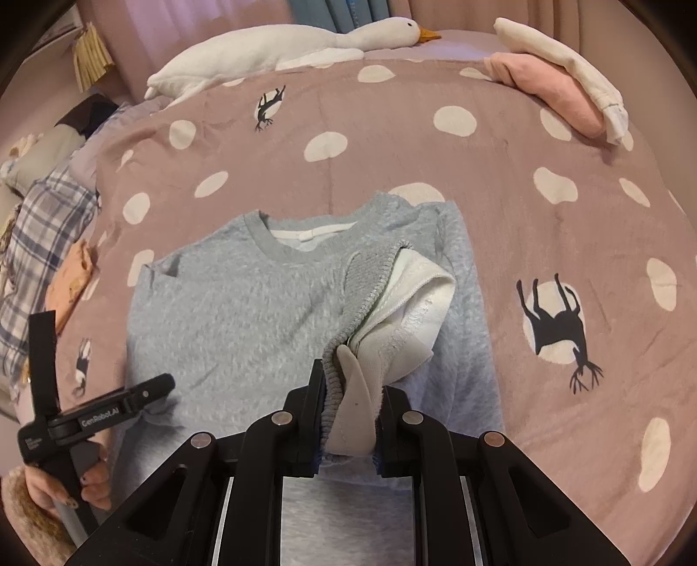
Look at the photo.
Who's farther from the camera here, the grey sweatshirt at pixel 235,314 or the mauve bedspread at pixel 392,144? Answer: the mauve bedspread
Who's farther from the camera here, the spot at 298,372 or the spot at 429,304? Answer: the spot at 298,372
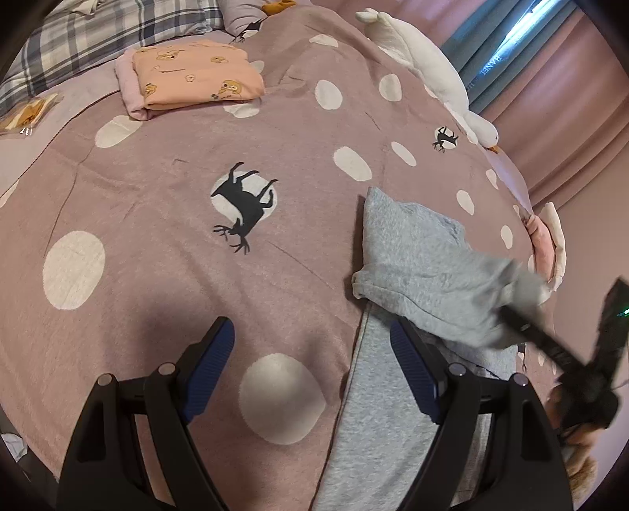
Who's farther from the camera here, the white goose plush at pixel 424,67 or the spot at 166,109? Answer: the white goose plush at pixel 424,67
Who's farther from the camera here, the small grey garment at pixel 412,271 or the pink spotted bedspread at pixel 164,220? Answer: the small grey garment
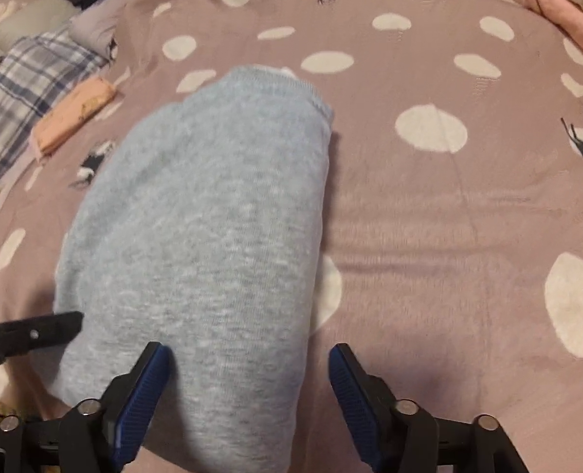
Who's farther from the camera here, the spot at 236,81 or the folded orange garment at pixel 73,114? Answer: the folded orange garment at pixel 73,114
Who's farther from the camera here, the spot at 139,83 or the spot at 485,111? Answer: the spot at 139,83
